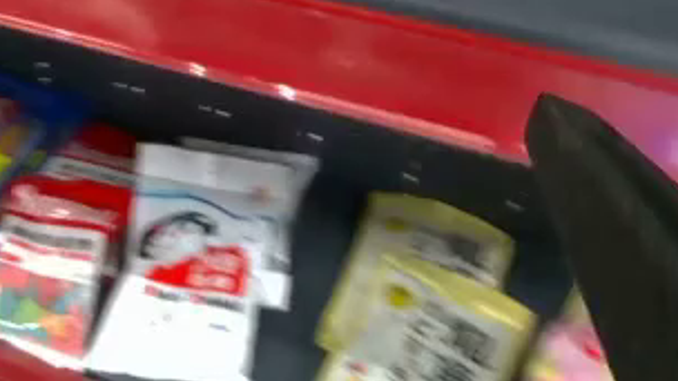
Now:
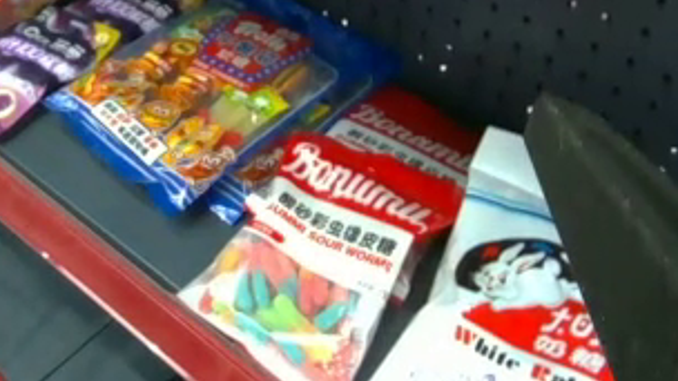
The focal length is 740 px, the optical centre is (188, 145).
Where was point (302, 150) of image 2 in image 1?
[19, 190]
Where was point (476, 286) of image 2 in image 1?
[150, 255]
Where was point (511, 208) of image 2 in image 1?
[169, 195]
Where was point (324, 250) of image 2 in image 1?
[48, 259]
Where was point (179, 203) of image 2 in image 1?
out of view
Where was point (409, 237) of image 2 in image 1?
[101, 234]
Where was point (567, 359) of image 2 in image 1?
[212, 286]
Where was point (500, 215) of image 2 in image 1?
[162, 202]
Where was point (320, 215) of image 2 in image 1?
[41, 234]
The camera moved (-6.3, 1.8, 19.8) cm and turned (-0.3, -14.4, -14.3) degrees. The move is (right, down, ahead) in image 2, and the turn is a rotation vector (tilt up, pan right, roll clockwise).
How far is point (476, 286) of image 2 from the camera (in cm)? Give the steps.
In image 1: (150, 255)
Lens distortion: small
With the camera's turn undone = (150, 255) rotated by (0.3, 14.4, 14.3) degrees = (310, 263)
Parallax in x = 310 - 476 = -166 px
Pixels from centre = 310 - 188 = 122 px
Depth = (focal length * move right - pixels from centre * move ahead) / parallax = (740 * (-6.3) - 122 * 19.8) / (-166) = (-4662 - 2415.6) / (-166) = -7077.6 / (-166) = 42.6 cm
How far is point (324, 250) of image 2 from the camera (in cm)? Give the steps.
In image 1: (48, 259)
Lens distortion: small
With the camera's turn undone = (48, 259) rotated by (0.3, 14.4, 14.3) degrees = (211, 238)
Parallax in x = 211 - 324 = -113 px
Pixels from centre = 211 - 188 = 23 px
Depth = (focal length * move right - pixels from centre * move ahead) / parallax = (740 * (-6.3) - 23 * 19.8) / (-113) = (-4662 - 455.4) / (-113) = -5117.4 / (-113) = 45.3 cm
